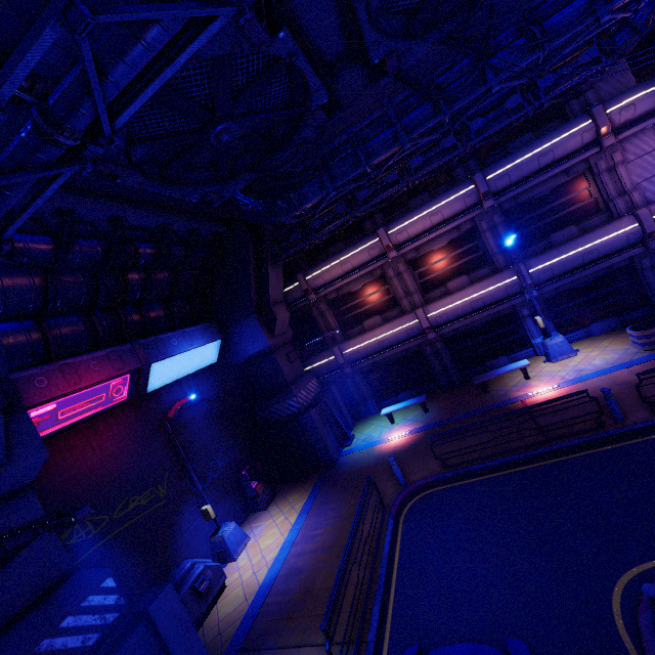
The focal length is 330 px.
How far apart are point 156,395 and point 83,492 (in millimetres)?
4093

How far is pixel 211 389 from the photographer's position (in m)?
16.0

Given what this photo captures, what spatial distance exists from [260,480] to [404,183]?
1484 cm

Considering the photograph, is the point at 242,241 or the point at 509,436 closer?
the point at 509,436

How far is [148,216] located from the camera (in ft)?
36.5

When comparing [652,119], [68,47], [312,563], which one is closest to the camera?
[68,47]

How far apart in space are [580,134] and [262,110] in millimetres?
13534

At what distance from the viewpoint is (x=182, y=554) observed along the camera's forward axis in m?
11.6

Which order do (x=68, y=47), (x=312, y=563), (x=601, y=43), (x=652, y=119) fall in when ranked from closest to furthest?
(x=68, y=47) < (x=312, y=563) < (x=601, y=43) < (x=652, y=119)

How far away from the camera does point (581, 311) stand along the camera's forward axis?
15844 millimetres

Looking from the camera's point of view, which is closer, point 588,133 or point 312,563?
point 312,563

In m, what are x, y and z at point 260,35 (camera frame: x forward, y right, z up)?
(5.73, -1.17, 5.11)

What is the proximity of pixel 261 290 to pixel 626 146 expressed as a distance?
17436 millimetres

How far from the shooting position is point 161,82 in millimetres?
3459

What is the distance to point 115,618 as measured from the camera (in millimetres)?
6672

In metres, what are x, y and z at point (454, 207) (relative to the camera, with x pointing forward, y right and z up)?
(15.63, 6.08, 5.74)

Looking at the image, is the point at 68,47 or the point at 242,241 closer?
the point at 68,47

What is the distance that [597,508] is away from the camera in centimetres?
755

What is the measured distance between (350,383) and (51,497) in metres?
13.9

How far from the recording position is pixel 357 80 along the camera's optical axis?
10.2 meters

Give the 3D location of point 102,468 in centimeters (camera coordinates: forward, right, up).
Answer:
(1052, -722, -452)

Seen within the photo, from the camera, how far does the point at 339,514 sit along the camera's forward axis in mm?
11672

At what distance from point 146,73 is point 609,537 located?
41.2ft
